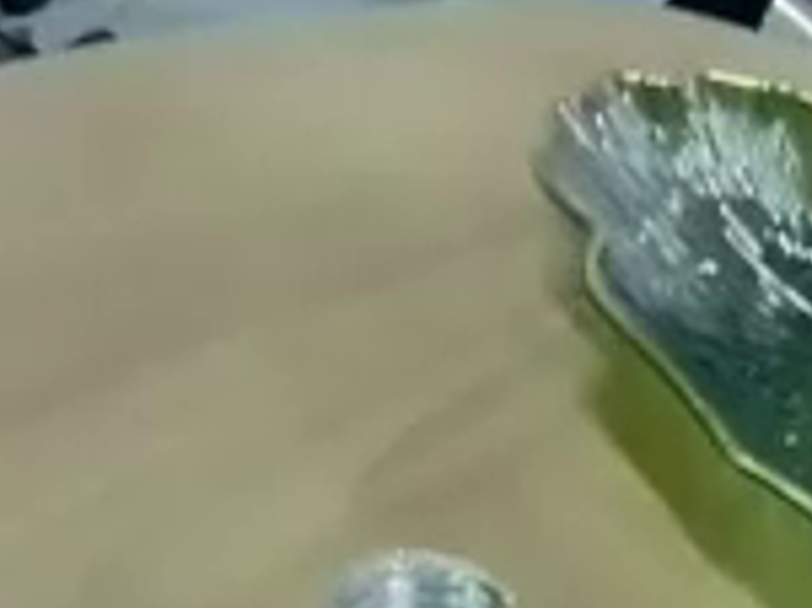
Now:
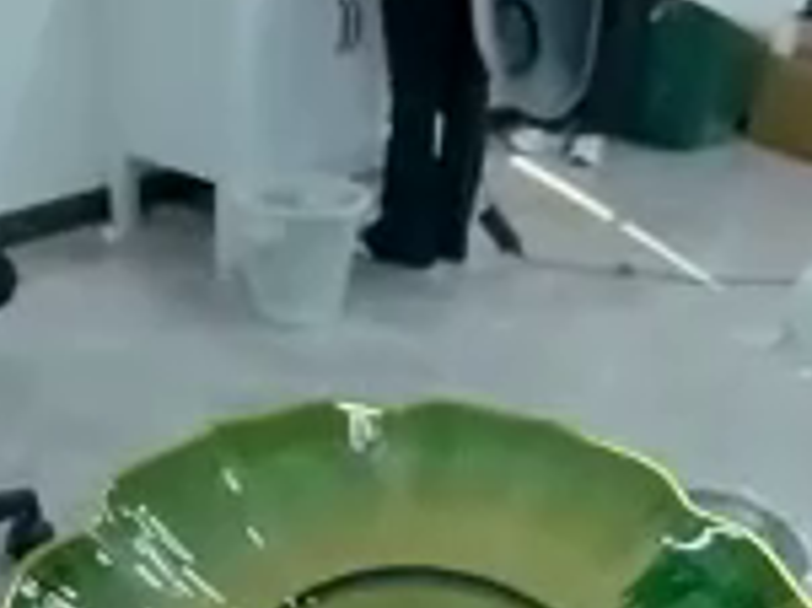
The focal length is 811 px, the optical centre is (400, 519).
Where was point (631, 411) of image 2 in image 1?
out of view
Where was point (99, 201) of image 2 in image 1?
out of view
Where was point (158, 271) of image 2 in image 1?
out of view
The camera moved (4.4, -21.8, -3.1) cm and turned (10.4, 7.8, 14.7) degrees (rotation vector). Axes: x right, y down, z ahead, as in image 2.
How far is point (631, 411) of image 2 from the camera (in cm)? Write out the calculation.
Match in image 1: out of view, so can't triangulate
Depth by eye ≈ 155.5 cm
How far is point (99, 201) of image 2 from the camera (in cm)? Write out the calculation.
Match in image 1: out of view, so can't triangulate
Depth by eye ≈ 191.6 cm
